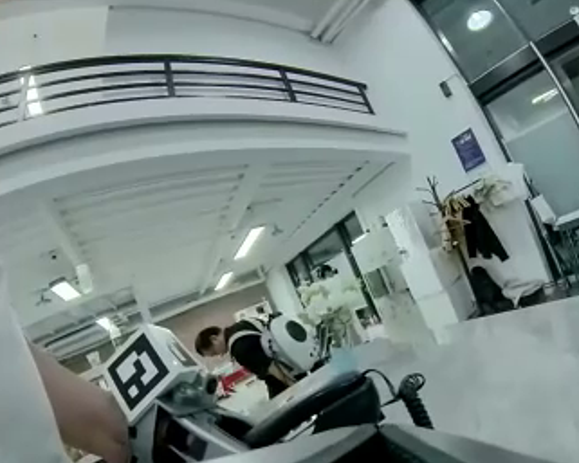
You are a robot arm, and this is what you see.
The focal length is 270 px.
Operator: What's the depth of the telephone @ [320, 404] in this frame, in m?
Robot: 0.20 meters
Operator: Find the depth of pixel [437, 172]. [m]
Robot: 2.91 meters
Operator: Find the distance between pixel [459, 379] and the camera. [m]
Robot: 0.37 meters
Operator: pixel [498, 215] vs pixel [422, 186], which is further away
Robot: pixel [422, 186]
